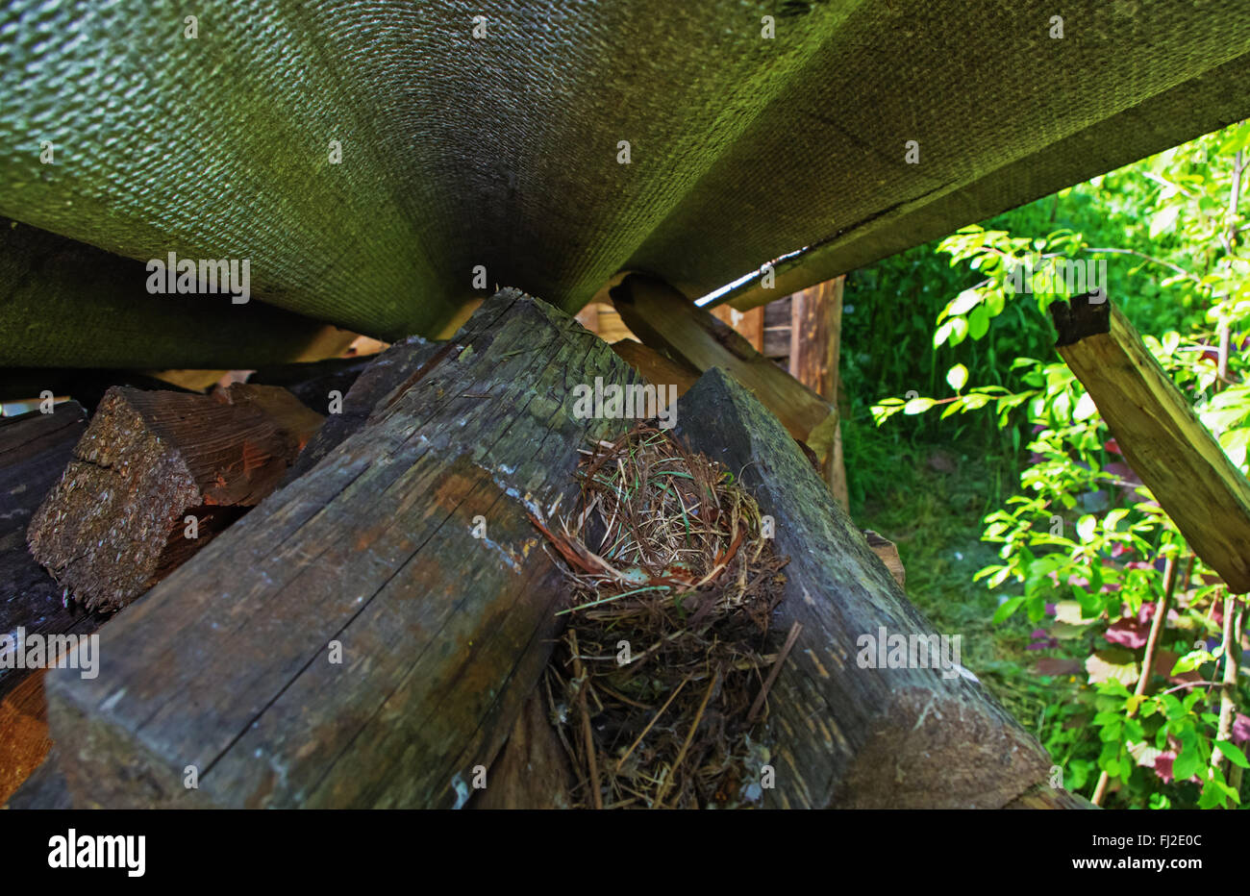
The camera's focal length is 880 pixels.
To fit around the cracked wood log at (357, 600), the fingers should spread 16.4 centimeters.
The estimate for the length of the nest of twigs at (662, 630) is 21.5 centimeters.
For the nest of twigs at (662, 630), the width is 11.7 centimeters.
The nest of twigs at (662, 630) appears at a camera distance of 49.4 centimeters.
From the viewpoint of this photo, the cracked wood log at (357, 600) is 42.4 centimeters away.
